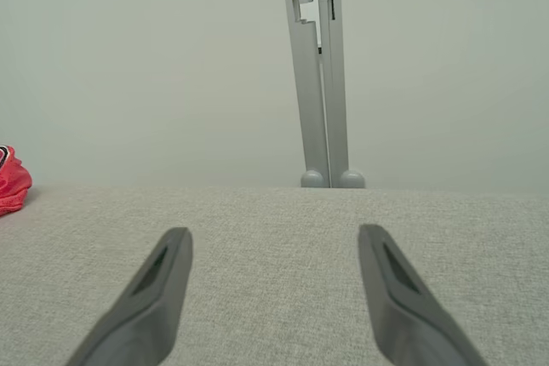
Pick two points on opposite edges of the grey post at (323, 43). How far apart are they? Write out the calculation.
Actual size ≈ 7.3 cm
Endpoints: (290, 47), (342, 41)
Apparent size = √((342 - 290)² + (47 - 41)²) = 52 px
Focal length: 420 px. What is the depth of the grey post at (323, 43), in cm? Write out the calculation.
Distance = focal length · actual size / apparent size = 420 · 7.3 / 52 = 59.0 cm
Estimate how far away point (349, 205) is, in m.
0.33
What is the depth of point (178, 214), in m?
0.36
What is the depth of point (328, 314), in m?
0.22
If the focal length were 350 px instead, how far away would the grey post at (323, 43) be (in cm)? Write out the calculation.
Distance = focal length · actual size / apparent size = 350 · 7.3 / 52 = 49.1 cm
